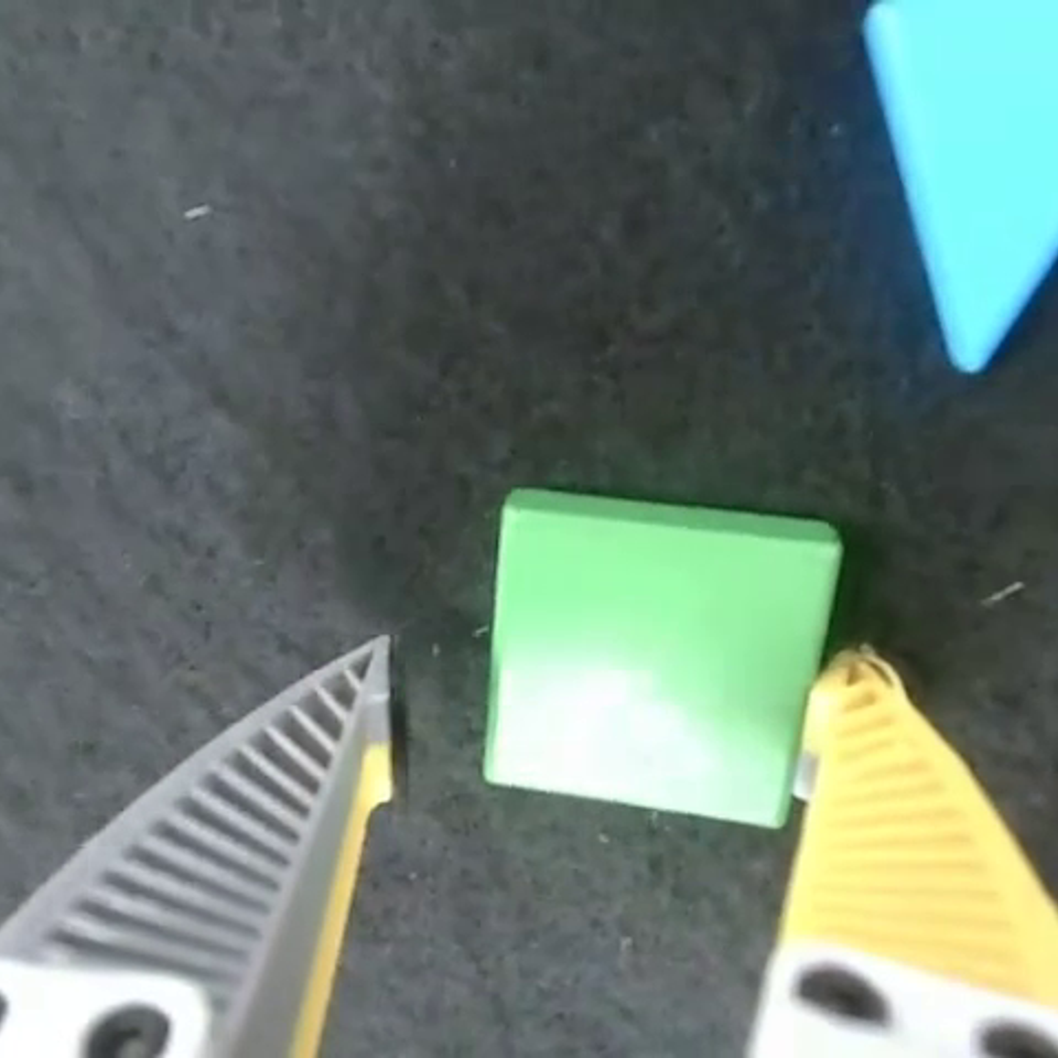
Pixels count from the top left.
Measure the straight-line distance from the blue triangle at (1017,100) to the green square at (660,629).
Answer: 5.9cm
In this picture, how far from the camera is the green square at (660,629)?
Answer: 10.8cm
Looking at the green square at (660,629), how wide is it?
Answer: 3.5cm
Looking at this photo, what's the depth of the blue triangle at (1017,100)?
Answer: 8.2cm
